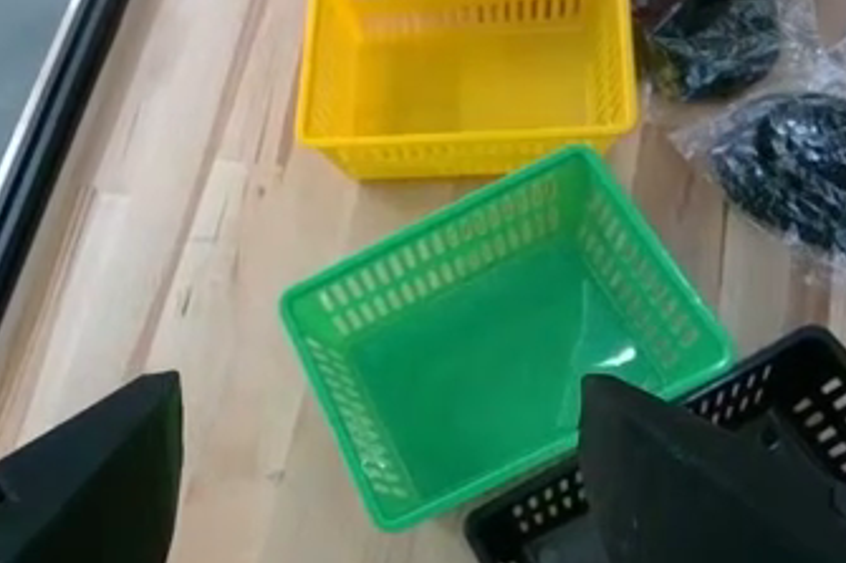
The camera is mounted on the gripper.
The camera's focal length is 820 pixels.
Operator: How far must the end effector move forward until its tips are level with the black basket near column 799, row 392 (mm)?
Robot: Roughly 192 mm
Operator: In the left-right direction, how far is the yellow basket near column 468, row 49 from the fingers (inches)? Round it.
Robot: Right: 3 in
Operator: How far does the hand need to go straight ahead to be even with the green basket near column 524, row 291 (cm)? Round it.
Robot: Roughly 27 cm
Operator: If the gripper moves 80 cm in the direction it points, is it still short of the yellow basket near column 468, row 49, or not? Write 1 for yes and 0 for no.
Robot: 0
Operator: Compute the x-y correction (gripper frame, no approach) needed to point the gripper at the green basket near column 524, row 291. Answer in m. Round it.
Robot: Right: 0.09 m, down: 0.08 m
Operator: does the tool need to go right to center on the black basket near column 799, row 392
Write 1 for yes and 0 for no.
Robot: 1
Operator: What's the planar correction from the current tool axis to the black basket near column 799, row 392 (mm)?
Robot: Right: 183 mm, down: 95 mm
